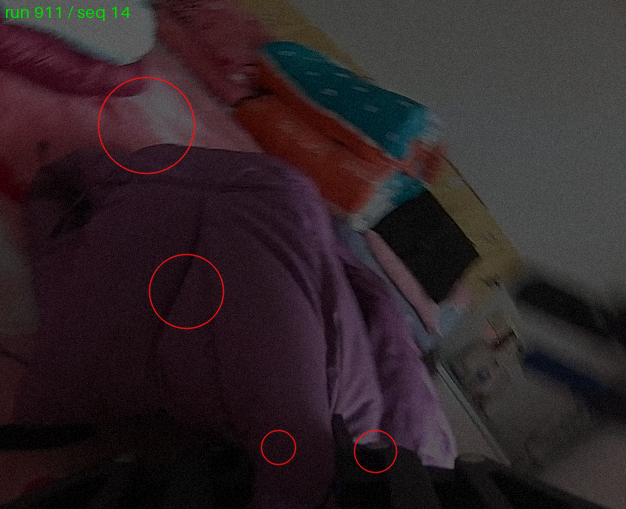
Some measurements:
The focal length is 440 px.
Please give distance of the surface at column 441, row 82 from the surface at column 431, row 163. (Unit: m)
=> 0.5 meters
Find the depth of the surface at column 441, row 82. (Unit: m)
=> 1.8 meters
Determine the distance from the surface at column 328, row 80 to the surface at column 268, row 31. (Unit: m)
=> 0.4 meters
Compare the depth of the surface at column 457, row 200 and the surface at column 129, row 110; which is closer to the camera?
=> the surface at column 129, row 110
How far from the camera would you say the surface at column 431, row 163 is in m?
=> 1.5 meters
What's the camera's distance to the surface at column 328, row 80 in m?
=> 1.3 meters
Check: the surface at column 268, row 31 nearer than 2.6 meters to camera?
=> yes
